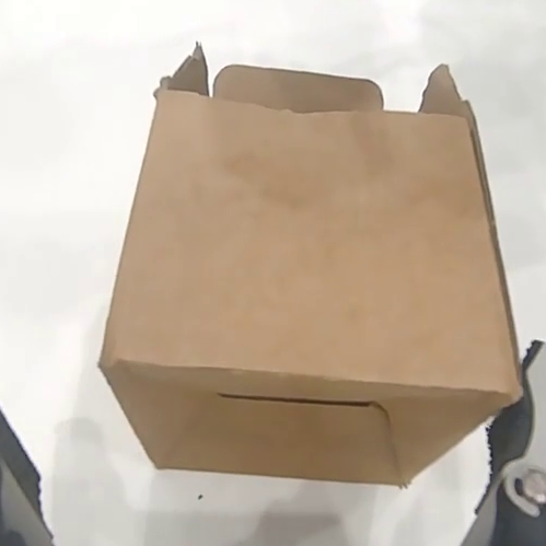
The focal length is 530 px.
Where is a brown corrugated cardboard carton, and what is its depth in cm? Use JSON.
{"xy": [310, 313], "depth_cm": 9.8}
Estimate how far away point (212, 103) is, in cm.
12.5
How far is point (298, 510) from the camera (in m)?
0.161
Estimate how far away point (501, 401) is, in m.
0.096
